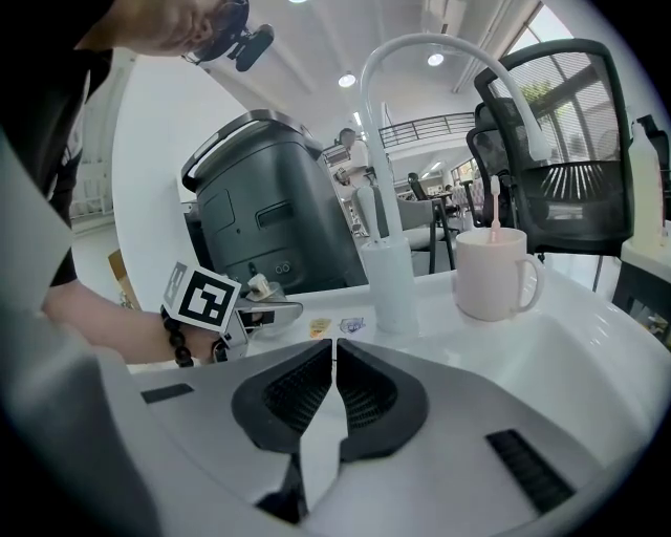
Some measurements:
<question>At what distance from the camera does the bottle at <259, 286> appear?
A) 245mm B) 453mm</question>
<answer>A</answer>
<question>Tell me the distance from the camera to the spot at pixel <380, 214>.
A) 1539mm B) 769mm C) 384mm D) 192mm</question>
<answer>B</answer>
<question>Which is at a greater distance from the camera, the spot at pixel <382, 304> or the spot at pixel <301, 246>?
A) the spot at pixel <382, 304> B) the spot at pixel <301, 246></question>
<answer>B</answer>
